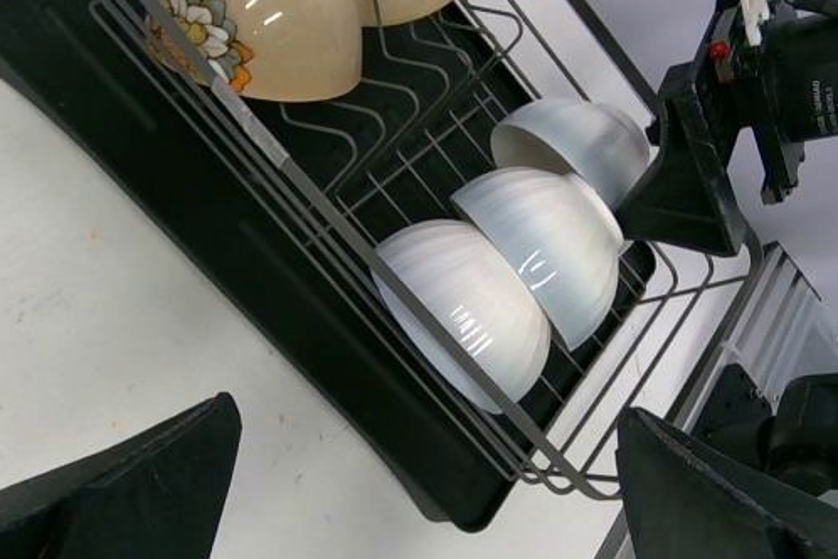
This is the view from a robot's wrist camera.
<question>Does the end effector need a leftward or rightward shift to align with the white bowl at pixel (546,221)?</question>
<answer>right</answer>
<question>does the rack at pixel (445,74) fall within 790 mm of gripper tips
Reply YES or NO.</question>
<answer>YES</answer>
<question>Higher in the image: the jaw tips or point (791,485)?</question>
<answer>the jaw tips</answer>
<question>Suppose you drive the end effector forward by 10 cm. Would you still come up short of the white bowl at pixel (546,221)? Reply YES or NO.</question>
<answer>YES</answer>
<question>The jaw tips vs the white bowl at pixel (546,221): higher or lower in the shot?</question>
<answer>lower</answer>
